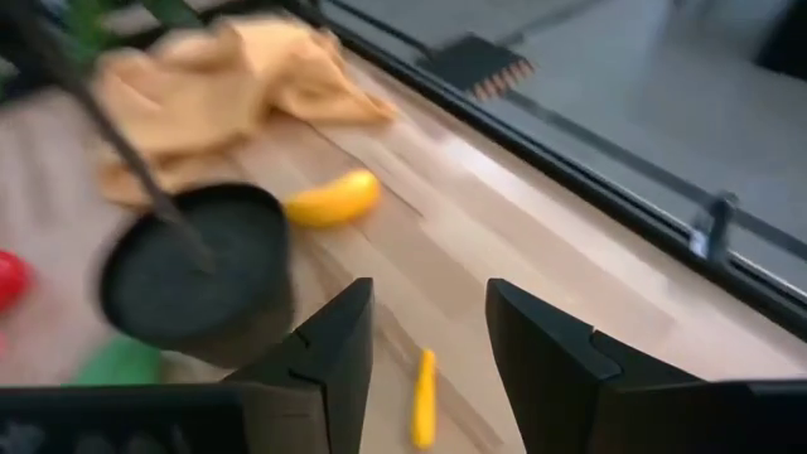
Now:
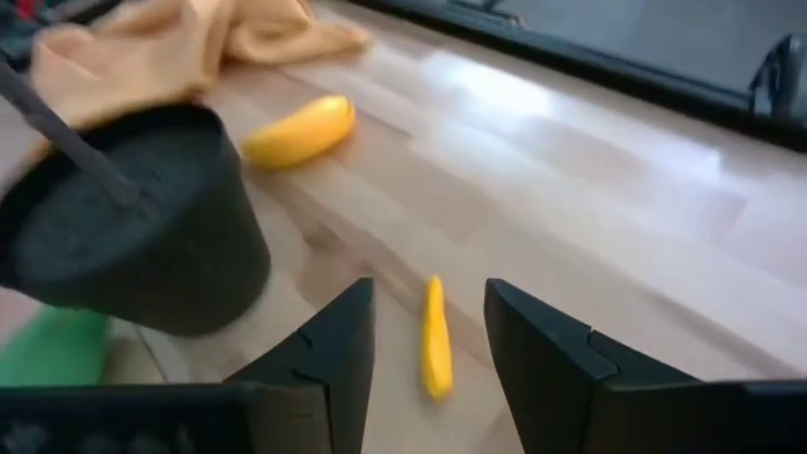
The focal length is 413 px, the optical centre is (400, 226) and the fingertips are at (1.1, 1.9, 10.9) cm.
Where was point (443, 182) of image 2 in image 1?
[444, 263]
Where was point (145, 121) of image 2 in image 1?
[220, 191]
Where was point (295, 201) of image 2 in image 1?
[321, 260]
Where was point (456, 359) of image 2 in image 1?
[438, 419]
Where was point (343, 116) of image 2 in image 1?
[369, 191]
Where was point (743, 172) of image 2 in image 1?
[677, 297]
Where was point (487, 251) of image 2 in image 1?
[472, 328]
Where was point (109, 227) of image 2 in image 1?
[191, 287]
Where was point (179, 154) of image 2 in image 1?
[247, 227]
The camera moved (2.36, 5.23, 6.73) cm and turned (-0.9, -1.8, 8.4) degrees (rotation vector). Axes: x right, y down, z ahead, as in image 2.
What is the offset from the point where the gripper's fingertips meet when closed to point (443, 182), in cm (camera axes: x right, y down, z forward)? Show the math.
Same point in image 1: (444, 263)
Lens distortion: small
Corrected for the turn = (444, 263) rotated by (0.9, 1.8, -8.4) degrees = (462, 249)
Parallax in y = 249 - 182 = 67 px
Pixels from centre = 249 - 226 = 23 px
Depth = (focal length * move down - pixels from centre * move ahead) / parallax = (413 * 5.23 - 23 * 6.73) / 67 = (2159.99 - 154.79) / 67 = 2005.2 / 67 = 29.9 cm
Right of the camera = (x - centre x) * depth / focal length = (443 - 400) * 29.9 / 413 = 3.1 cm
Down from the camera = (y - centre y) * depth / focal length = (182 - 226) * 29.9 / 413 = -3.2 cm
From the fingertips = (right, down, depth) - fingertips = (3.1, -3.2, 29.9) - (1.1, 1.9, 10.9) = (2.0, -5.1, 19.0) cm
Between the fingers? no
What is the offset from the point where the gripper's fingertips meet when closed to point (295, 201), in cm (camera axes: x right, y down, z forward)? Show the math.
Same point in image 1: (321, 260)
Lens distortion: small
Corrected for the turn = (321, 260) rotated by (0.9, 1.8, -8.4) degrees = (340, 263)
Parallax in y = 263 - 201 = 62 px
Pixels from centre = 263 - 226 = 37 px
Depth = (focal length * move down - pixels from centre * move ahead) / parallax = (413 * 5.23 - 37 * 6.73) / 62 = (2159.99 - 249.01) / 62 = 1910.98 / 62 = 30.8 cm
Right of the camera = (x - centre x) * depth / focal length = (295 - 400) * 30.8 / 413 = -7.8 cm
Down from the camera = (y - centre y) * depth / focal length = (201 - 226) * 30.8 / 413 = -1.9 cm
From the fingertips = (right, down, depth) - fingertips = (-7.8, -1.9, 30.8) - (1.1, 1.9, 10.9) = (-8.9, -3.8, 19.9) cm
Between the fingers? no
